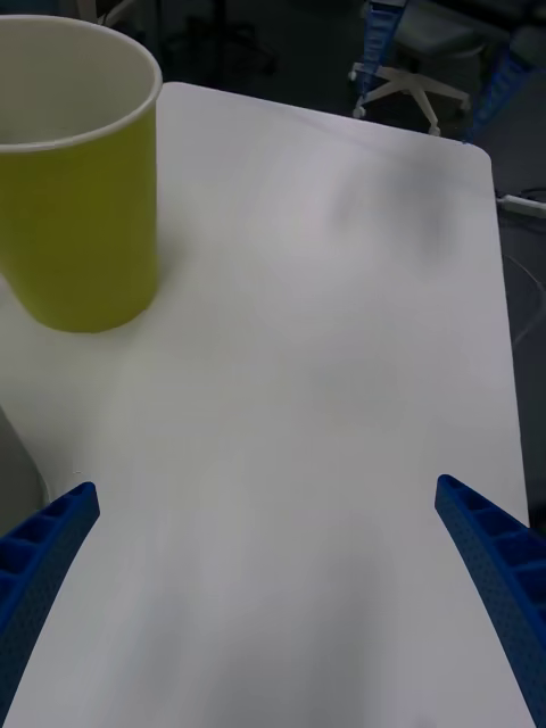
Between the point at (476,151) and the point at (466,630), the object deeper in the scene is the point at (476,151).
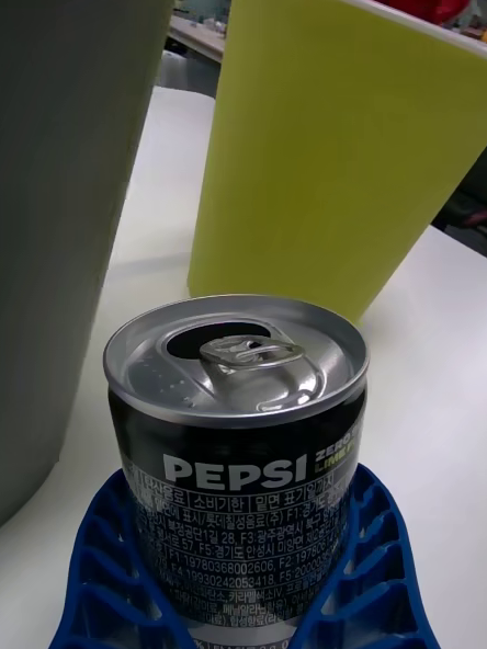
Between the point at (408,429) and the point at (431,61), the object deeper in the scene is the point at (408,429).
